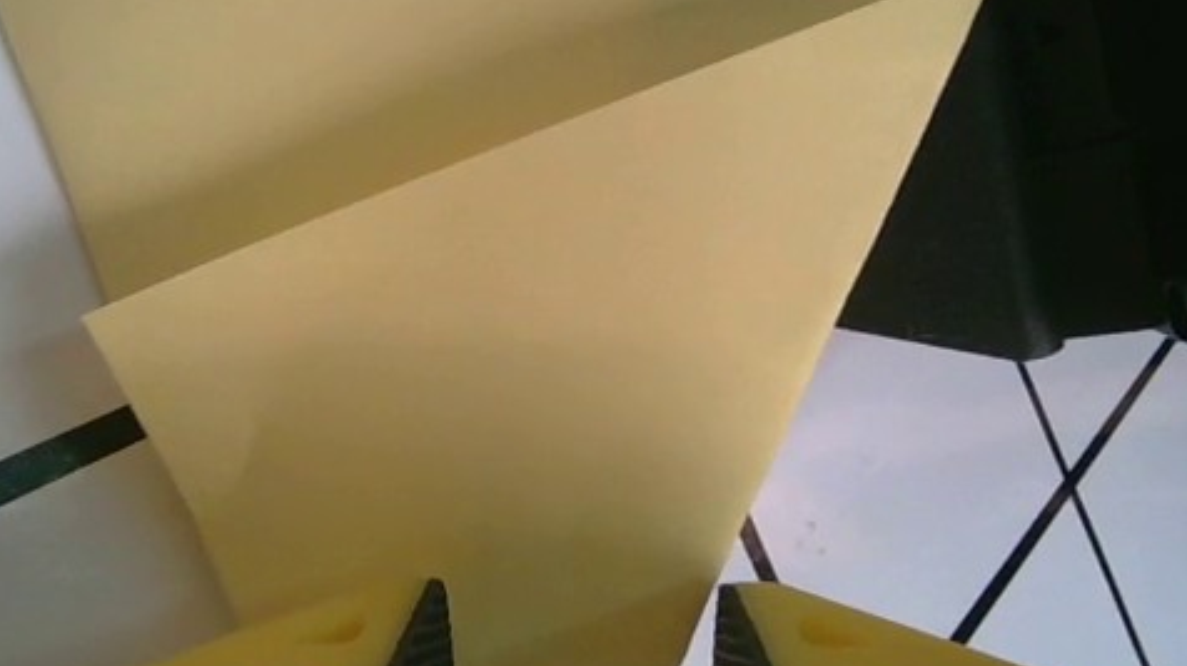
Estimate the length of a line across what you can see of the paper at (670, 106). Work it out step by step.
Actual span: about 9.2 cm
Edge pixels: (115, 297), (976, 1)
Span in pixels = sqrt((976 - 115)^2 + (297 - 1)^2) = 910 px
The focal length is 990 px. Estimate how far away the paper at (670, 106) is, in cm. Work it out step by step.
Depth = focal length * actual span / span in pixels = 990 * 9.2 / 910 = 10.0 cm
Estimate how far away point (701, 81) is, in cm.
9.4
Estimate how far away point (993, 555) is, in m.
0.197
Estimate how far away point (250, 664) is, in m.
0.073
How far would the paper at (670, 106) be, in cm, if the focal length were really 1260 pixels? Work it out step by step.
Depth = focal length * actual span / span in pixels = 1260 * 9.2 / 910 = 12.7 cm
